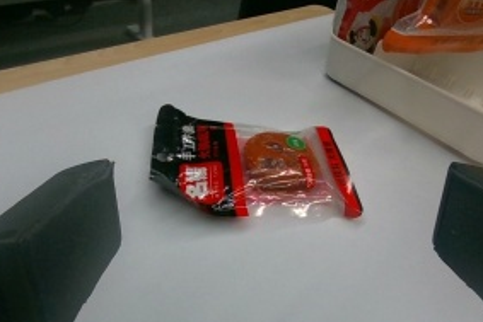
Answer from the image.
[request] how long is the packet near column 244, row 169 actually, not in the image
Report lengths in cm. Just the number.
[reply] 15.5
[request] Tell me how far into the scene the packet near column 244, row 169 sits, measured from the camera. Report lengths in cm. Just the number.
[reply] 28.0
